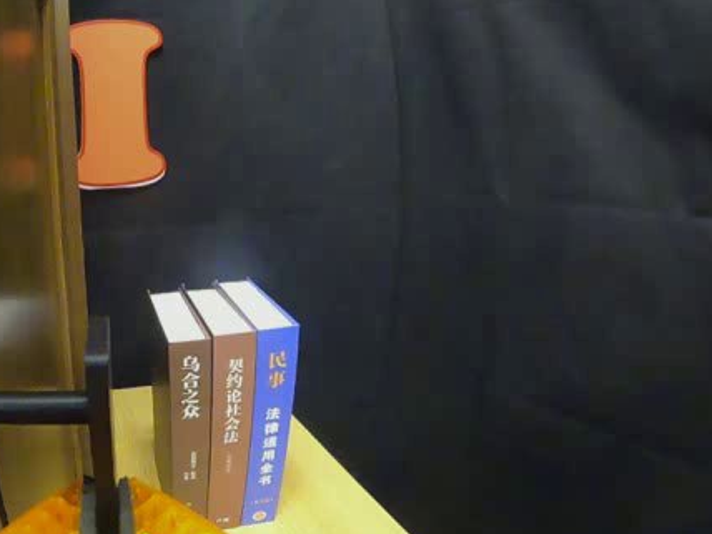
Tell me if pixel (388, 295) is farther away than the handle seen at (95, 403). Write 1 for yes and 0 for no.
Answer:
1
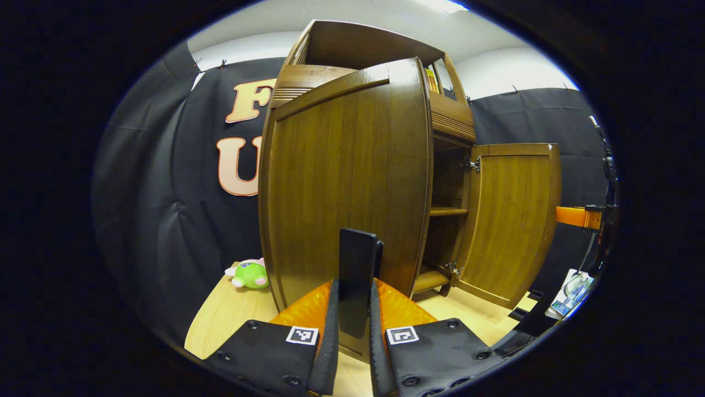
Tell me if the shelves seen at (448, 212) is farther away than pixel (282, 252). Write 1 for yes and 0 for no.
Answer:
1
